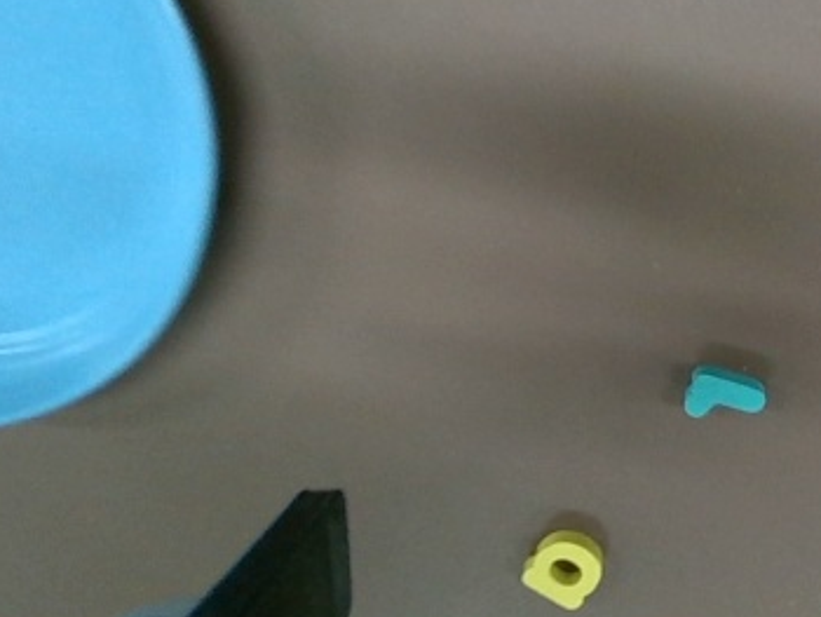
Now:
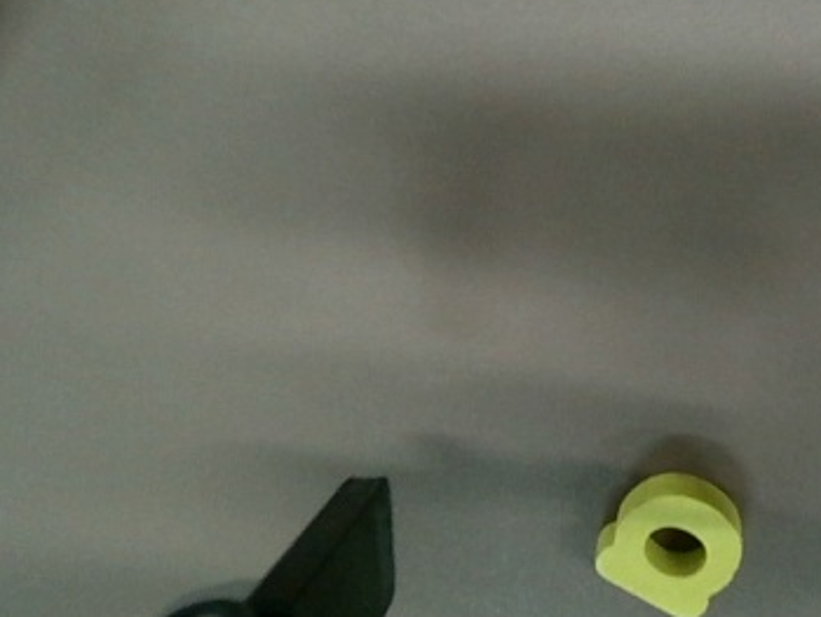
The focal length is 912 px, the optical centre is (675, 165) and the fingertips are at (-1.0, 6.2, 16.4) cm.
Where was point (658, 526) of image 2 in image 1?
[557, 558]
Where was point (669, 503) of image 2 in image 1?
[565, 546]
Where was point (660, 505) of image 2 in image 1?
[560, 547]
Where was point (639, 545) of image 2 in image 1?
[546, 567]
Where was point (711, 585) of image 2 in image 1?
[584, 590]
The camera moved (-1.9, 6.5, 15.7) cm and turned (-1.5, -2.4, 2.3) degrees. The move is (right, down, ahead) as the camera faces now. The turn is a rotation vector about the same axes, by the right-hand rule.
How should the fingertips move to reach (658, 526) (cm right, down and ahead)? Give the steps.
In image 1: (557, 558)
Lens distortion: small
Corrected for the turn = (557, 558) rotated by (1.5, 2.4, -2.3) degrees = (612, 532)
Shift in x = 612 - 658 = -46 px
Pixels from centre = 612 - 675 = -63 px
Depth = (focal length · move right - pixels from centre · move ahead) / shift = (912 · (-1.9) - (-63) · 15.7) / (-46) = (-1732.8 - (-989.1)) / (-46) = -743.7 / (-46) = 16.2 cm
Right of the camera = (x - centre x) · depth / focal length = (658 - 675) · 16.2 / 912 = -0.3 cm
Down from the camera = (y - centre y) · depth / focal length = (526 - 165) · 16.2 / 912 = 6.4 cm
Offset = (right, down, depth) - fingertips = (-0.3, 6.4, 16.2) - (-1.0, 6.2, 16.4) = (0.7, 0.2, -0.2) cm
Between the fingers? yes
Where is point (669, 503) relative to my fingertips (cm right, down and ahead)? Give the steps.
In image 1: (565, 546)
Lens distortion: small
Corrected for the turn = (565, 546) rotated by (1.5, 2.4, -2.3) degrees = (619, 520)
Shift in x = 619 - 669 = -50 px
Pixels from centre = 619 - 675 = -56 px
Depth = (focal length · move right - pixels from centre · move ahead) / shift = (912 · (-1.9) - (-56) · 15.7) / (-50) = (-1732.8 - (-879.2)) / (-50) = -853.6 / (-50) = 17.1 cm
Right of the camera = (x - centre x) · depth / focal length = (669 - 675) · 17.1 / 912 = -0.1 cm
Down from the camera = (y - centre y) · depth / focal length = (503 - 165) · 17.1 / 912 = 6.3 cm
Offset = (right, down, depth) - fingertips = (-0.1, 6.3, 17.1) - (-1.0, 6.2, 16.4) = (0.9, 0.1, 0.7) cm
Between the fingers? maybe
